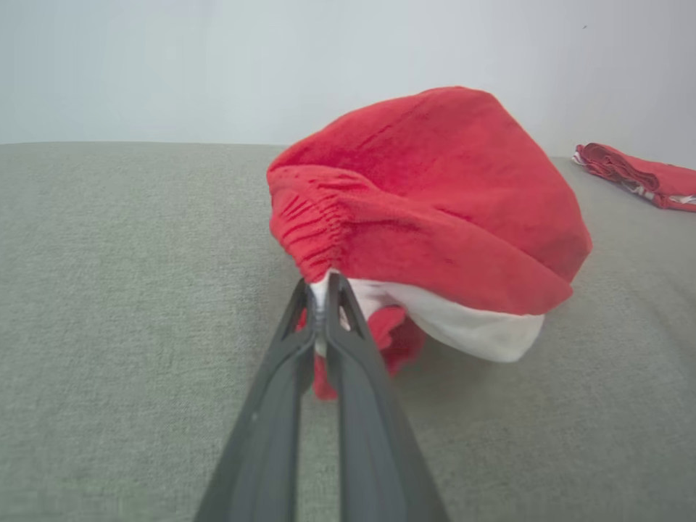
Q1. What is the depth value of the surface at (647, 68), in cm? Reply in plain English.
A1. 74.3 cm from the camera.

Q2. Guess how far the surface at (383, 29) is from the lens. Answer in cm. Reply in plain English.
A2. Close to 57.0 cm.

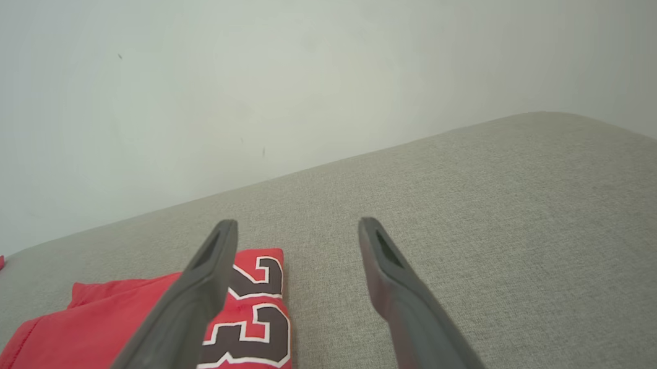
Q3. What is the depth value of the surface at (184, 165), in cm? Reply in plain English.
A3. 62.9 cm from the camera.

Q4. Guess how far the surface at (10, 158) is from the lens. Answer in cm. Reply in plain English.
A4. Close to 60.2 cm.

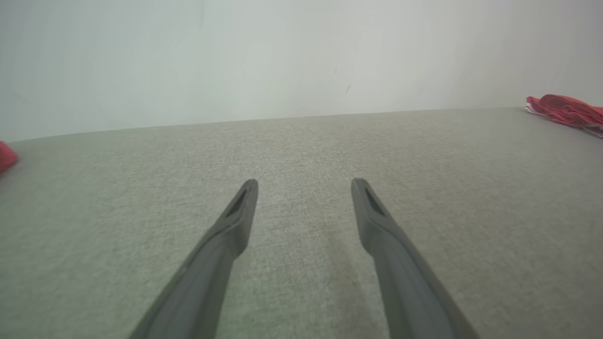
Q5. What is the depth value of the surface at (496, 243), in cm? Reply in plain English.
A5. 13.1 cm from the camera.

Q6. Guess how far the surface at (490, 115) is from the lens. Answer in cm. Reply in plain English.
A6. Close to 34.5 cm.

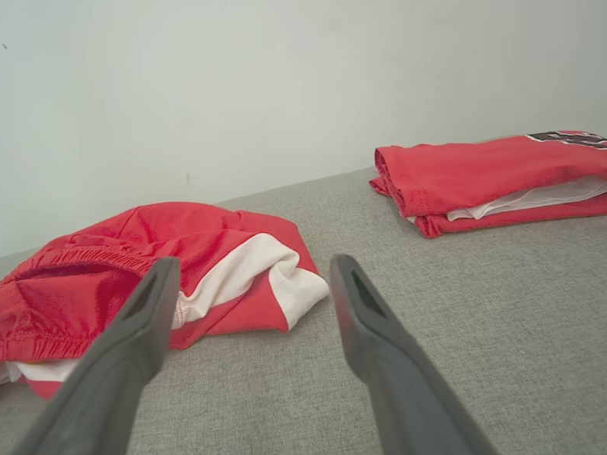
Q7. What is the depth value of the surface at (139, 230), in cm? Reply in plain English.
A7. 29.4 cm from the camera.

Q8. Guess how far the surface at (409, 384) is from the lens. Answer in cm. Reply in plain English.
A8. Close to 7.1 cm.

